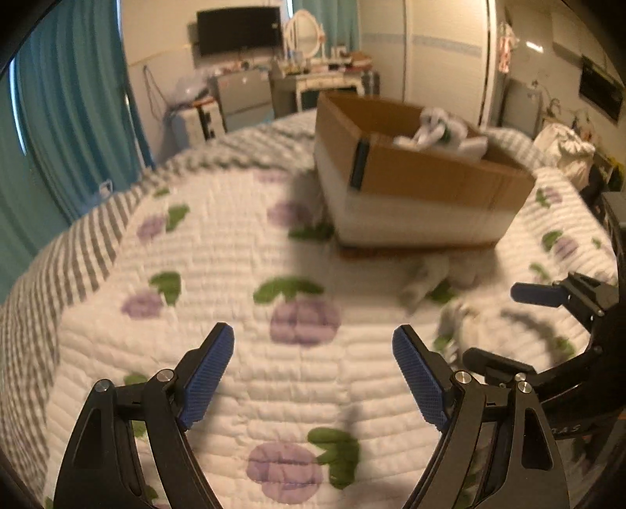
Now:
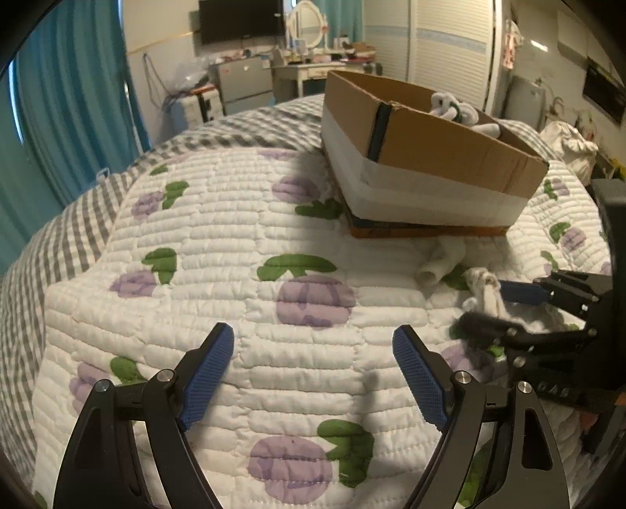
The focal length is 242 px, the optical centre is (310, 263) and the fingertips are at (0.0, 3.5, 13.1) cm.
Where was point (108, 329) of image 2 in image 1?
[122, 349]
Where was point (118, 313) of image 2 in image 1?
[131, 333]
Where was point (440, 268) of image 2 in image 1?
[424, 286]
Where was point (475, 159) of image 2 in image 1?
[455, 184]
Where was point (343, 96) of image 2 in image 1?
[331, 125]
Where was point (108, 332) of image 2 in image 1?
[123, 351]
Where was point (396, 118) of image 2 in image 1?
[375, 153]
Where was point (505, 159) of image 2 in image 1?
[487, 181]
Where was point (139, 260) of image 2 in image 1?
[146, 282]
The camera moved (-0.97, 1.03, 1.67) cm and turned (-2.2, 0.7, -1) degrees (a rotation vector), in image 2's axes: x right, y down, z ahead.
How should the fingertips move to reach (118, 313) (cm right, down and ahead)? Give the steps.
In image 1: (131, 333)
Lens distortion: too large to triangulate
Depth ~ 12.5 cm
Right of the camera ~ -13.2 cm
Down from the camera ~ 3.4 cm
Offset = (right, down, depth) - fingertips = (-13.2, 3.4, 12.5) - (0.0, 3.5, 13.1) = (-13.2, -0.1, -0.6) cm
Would the fingertips close on that exact spot? no
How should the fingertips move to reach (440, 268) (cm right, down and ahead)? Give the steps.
In image 1: (424, 286)
Lens distortion: too large to triangulate
Depth ~ 16.8 cm
Right of the camera ~ 10.1 cm
Down from the camera ~ 0.4 cm
Offset = (right, down, depth) - fingertips = (10.1, 0.4, 16.8) - (0.0, 3.5, 13.1) = (10.1, -3.1, 3.7) cm
Would the fingertips close on that exact spot? no
